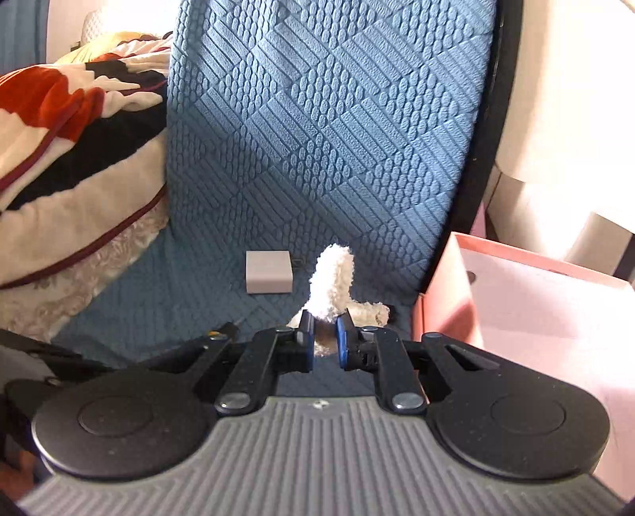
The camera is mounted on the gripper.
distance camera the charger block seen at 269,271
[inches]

Close to 12.6 inches.

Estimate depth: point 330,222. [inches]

The camera is 13.0 inches from point 330,222.

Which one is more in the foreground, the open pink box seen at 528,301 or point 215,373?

Point 215,373 is closer to the camera.

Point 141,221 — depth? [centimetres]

I'd estimate 33.1 centimetres.

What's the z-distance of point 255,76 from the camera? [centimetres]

Somewhere near 27.1 centimetres.

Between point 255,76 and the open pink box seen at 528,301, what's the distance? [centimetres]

It comes to 40.0 centimetres.

